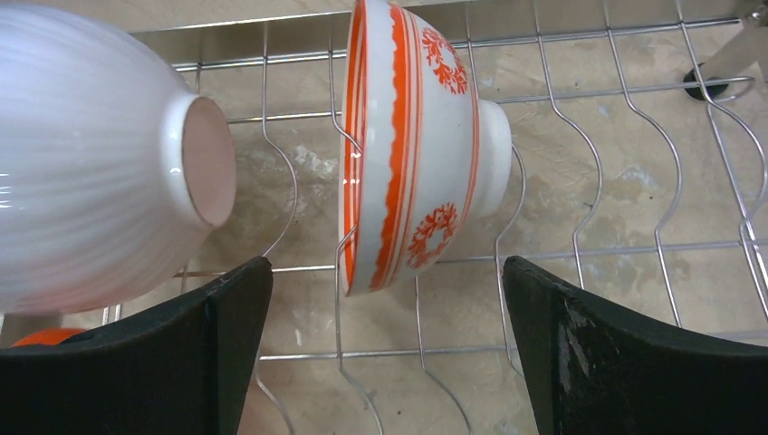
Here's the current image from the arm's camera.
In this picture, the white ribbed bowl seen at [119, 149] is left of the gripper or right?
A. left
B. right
A
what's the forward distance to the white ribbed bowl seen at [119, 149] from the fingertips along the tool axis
1.5 cm.
